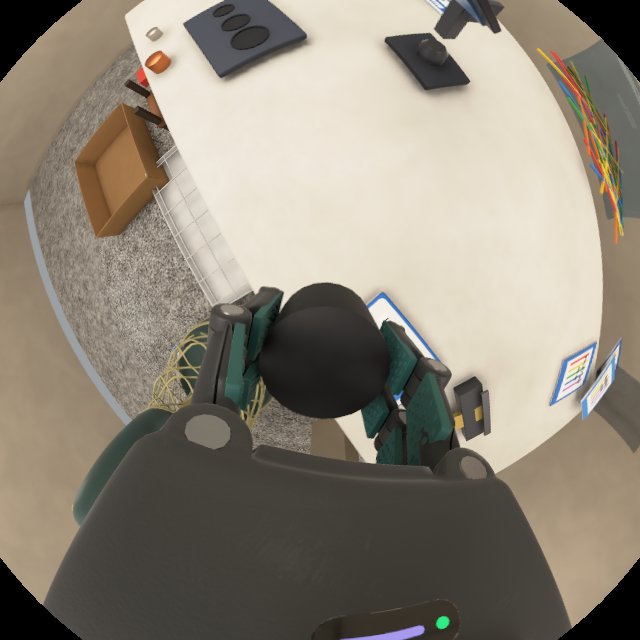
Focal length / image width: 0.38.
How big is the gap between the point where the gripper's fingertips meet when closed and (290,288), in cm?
28.6

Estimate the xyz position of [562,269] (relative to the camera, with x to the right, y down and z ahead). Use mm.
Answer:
(574, -120, 351)

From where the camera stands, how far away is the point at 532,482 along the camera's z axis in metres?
1.028

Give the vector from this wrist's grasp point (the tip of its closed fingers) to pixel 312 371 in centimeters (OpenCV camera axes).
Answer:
(-0.5, 0.3, -2.5)

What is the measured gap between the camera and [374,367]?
10.2cm

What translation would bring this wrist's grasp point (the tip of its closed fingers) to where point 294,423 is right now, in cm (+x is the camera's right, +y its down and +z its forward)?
(-16.4, 64.2, 130.6)

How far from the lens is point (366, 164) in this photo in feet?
1.059

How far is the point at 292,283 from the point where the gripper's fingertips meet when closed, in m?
0.284

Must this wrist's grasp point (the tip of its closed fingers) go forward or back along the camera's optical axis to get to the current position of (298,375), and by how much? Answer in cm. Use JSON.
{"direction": "back", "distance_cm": 2.4}

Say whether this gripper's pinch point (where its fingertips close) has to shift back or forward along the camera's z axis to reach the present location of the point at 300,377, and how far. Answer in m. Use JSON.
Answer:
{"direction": "back", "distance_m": 0.024}

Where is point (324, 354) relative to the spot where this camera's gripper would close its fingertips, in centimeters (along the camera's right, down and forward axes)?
(0.0, -0.5, -2.8)

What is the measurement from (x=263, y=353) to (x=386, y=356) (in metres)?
0.054

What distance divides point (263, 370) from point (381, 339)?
5.4 cm

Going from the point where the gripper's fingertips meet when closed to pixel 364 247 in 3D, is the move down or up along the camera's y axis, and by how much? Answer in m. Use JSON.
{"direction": "up", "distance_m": 0.137}

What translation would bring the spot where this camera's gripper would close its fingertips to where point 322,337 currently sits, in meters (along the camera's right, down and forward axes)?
(0.000, -0.013, -0.031)

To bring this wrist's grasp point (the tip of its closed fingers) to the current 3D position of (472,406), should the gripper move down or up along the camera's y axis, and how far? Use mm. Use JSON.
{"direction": "down", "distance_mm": 173}

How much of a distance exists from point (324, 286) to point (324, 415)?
68 mm

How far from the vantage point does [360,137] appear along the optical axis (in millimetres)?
306

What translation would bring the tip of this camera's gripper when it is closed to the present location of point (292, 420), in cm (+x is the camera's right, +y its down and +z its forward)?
(-17.6, 61.7, 129.7)

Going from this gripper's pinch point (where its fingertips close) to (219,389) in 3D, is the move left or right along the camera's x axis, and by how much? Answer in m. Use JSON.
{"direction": "left", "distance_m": 0.024}
